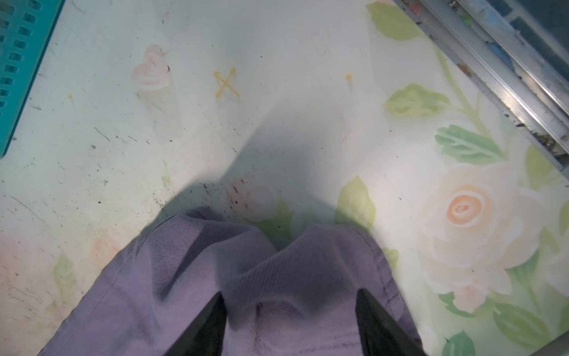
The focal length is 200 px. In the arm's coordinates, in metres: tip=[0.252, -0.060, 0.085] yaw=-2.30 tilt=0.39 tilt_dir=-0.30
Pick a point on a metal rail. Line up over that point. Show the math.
Metal rail: at (508, 77)
Where the gripper would land: (301, 234)
Gap right in the picture ≈ 0.171 m
Gap up in the picture ≈ 0.126 m
Picture right, in the arm's axes = (cos(yaw), sin(yaw)) = (cos(-2.30), sin(-2.30)) = (-0.666, -0.746)
Picture up, in the arm's axes = (-sin(yaw), cos(yaw)) = (0.746, -0.666)
Move = gap right × picture right + gap up × picture up = 0.171 × (-0.666, -0.746) + 0.126 × (0.746, -0.666) = (-0.020, -0.211) m
New position = tip + move = (0.252, -0.060) + (-0.020, -0.211) = (0.232, -0.271) m
Length of the move = √((-0.020)² + (-0.211)²) = 0.212 m
Lined up before moving (within 0.02 m)? 0.212 ≥ 0.02, so no
